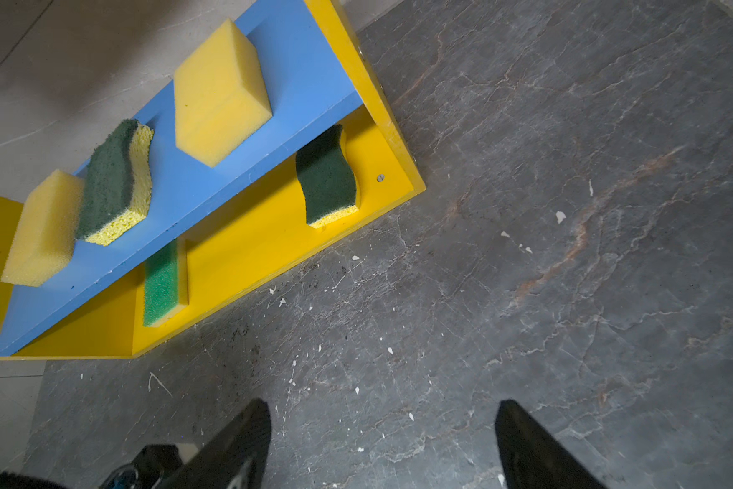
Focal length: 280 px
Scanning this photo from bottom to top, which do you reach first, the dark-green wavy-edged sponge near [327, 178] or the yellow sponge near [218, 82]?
The dark-green wavy-edged sponge.
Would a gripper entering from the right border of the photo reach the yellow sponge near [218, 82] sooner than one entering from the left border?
No.
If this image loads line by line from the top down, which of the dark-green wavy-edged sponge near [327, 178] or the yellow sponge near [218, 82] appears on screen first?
The yellow sponge.
